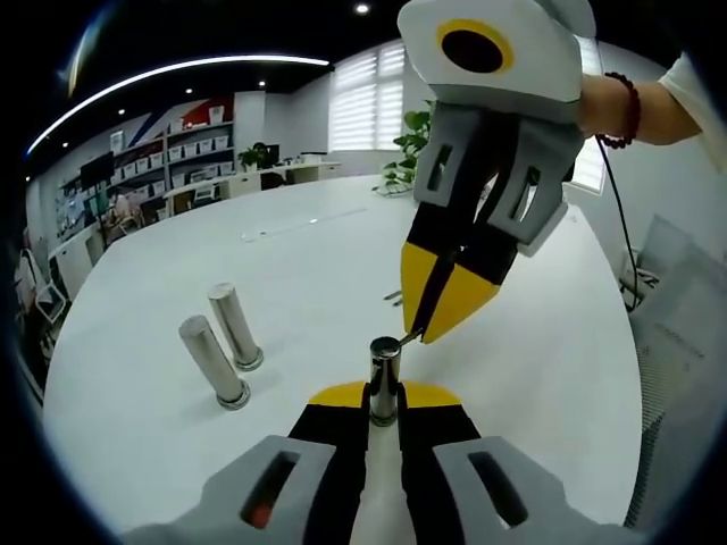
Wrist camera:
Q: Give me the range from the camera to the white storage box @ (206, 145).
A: About 340.5 cm.
